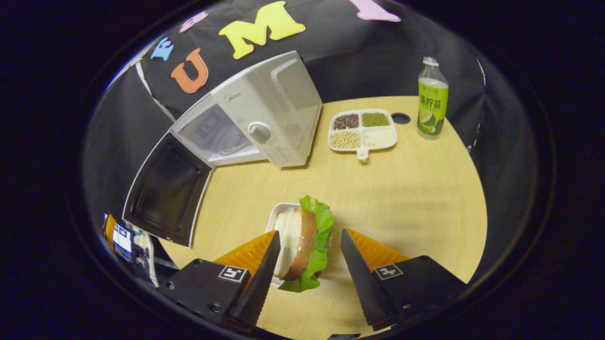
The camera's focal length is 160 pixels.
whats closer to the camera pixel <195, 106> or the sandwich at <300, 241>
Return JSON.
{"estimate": "sandwich at <300, 241>"}

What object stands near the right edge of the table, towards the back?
It is a plastic bottle with a green label.

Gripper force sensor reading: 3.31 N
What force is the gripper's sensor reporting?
3.31 N

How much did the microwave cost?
The photo can't tell me that.

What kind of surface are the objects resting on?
A light wooden tabletop.

